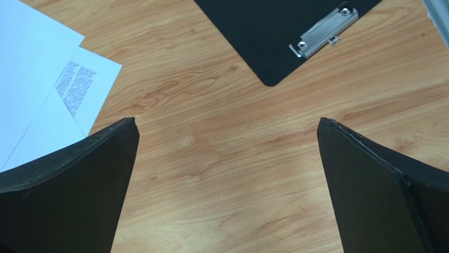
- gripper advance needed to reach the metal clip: 9.3 inches
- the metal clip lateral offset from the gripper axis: 5.1 inches to the right
